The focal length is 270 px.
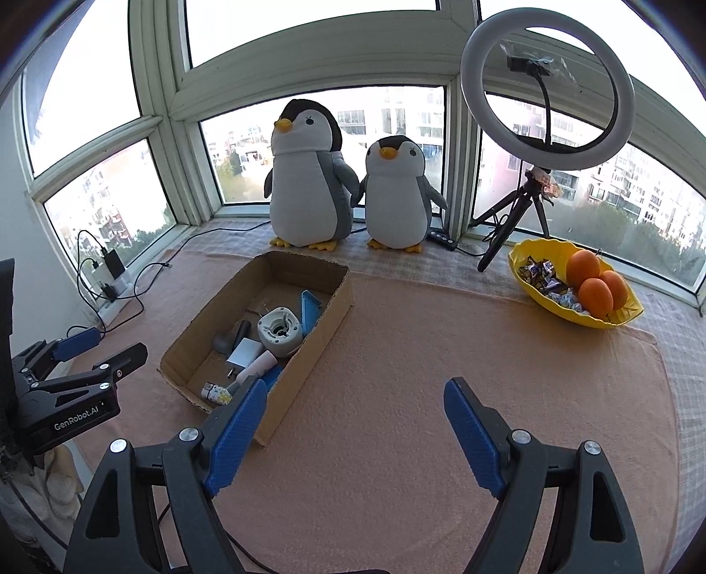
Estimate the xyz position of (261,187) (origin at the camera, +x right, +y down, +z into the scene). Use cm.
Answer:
(-25.5, -32.6, 66.3)

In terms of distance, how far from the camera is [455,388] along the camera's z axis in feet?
0.328

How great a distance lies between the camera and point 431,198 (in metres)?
0.444

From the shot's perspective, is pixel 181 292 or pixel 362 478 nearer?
pixel 362 478

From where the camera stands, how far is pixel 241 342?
0.344 m

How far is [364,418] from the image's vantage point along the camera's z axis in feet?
0.950

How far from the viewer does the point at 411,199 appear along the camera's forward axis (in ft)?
1.426

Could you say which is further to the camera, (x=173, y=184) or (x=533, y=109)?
(x=173, y=184)

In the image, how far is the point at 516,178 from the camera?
0.430 meters

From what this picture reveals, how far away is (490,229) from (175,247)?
0.800 metres

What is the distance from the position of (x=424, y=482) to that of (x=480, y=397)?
123 mm

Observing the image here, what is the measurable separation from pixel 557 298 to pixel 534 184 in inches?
7.53

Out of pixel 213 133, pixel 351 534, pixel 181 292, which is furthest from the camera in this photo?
pixel 213 133

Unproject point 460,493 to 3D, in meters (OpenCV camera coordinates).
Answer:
(0.109, 0.191, 0.215)

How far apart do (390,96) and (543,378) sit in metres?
0.543

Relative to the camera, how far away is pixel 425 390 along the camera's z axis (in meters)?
0.307

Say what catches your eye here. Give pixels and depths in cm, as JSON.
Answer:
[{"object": "fruit bowl", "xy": [574, 289], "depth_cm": 35.5}]

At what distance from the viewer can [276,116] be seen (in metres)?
0.501
